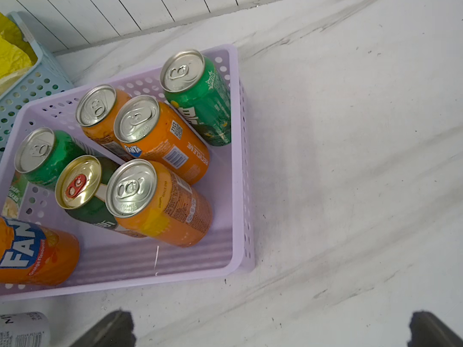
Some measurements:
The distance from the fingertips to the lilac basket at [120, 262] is 348 millimeters.
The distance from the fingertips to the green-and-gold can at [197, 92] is 258 millimeters.
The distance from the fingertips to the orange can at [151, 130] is 247 millimeters.
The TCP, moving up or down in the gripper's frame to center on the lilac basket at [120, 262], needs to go 186 millimeters down.
